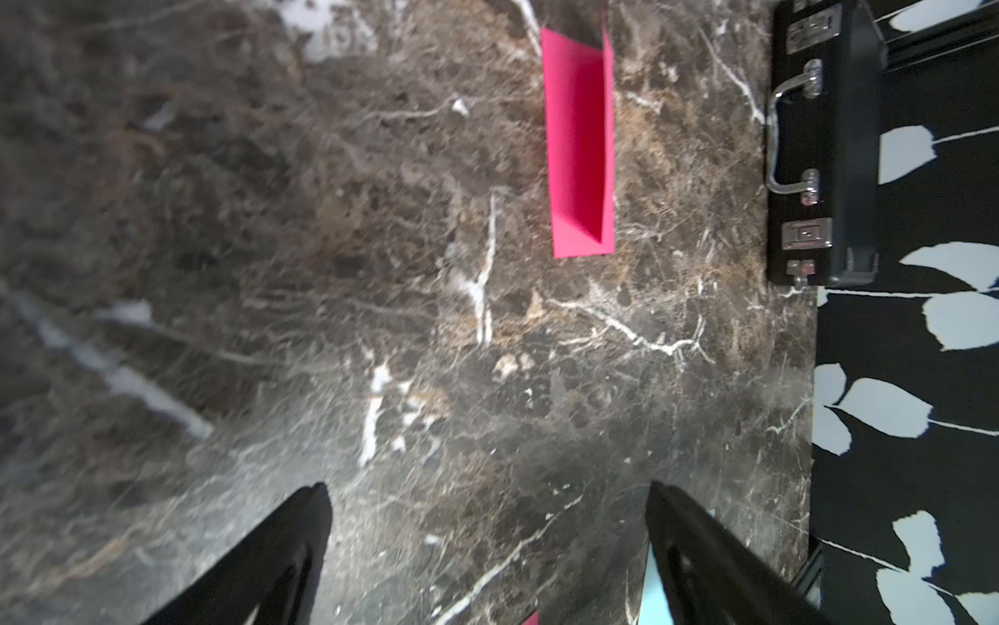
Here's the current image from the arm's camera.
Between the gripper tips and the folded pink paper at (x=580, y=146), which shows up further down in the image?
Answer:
The gripper tips.
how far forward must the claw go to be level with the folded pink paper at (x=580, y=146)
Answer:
6.6 inches.
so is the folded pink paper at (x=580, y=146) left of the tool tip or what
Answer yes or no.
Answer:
No.
